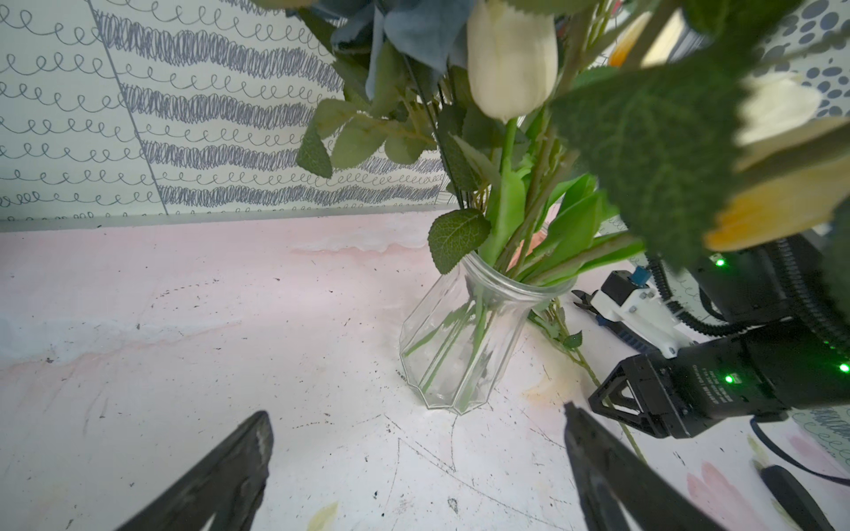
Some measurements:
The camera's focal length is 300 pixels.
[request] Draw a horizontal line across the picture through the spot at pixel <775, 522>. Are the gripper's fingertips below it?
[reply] No.
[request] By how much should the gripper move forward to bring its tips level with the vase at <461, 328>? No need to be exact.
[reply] Approximately 14 centimetres.
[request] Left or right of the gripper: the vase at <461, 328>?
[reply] My answer: right.
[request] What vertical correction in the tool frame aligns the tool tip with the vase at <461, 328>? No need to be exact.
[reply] Move 7 centimetres down.
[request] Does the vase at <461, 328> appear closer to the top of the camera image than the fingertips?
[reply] Yes.
